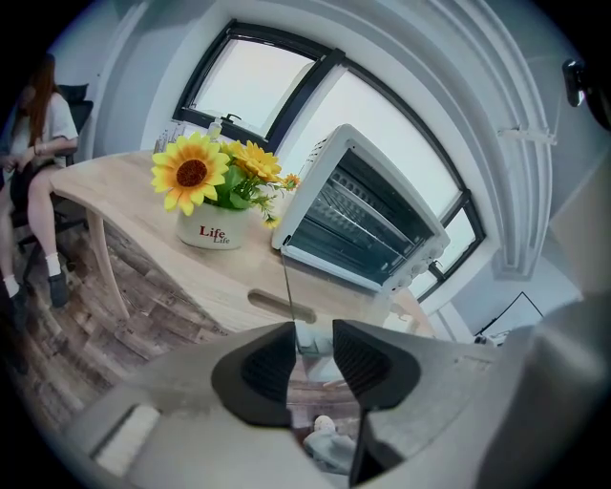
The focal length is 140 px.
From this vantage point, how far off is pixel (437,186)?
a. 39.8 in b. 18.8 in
a.
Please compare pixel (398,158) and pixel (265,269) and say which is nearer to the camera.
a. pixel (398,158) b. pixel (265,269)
b.
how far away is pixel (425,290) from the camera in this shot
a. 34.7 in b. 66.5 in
b.
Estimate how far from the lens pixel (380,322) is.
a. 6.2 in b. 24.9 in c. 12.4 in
c.
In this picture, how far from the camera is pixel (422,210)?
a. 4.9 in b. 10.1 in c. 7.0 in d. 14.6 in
b.
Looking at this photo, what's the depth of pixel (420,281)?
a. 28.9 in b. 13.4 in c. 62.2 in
c.
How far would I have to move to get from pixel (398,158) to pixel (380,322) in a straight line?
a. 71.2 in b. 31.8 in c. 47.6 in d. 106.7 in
c.
